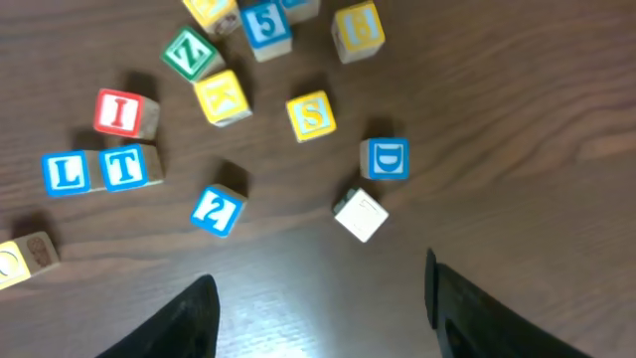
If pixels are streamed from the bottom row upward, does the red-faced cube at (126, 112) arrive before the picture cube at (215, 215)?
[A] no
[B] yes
A
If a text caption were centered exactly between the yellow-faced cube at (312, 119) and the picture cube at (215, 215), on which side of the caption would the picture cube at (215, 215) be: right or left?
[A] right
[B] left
B
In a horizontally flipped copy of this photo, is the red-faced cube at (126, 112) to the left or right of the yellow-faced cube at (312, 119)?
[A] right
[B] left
A
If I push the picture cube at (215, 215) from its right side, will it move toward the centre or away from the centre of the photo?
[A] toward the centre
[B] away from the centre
B
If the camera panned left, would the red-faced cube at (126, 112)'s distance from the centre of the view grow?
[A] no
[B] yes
A
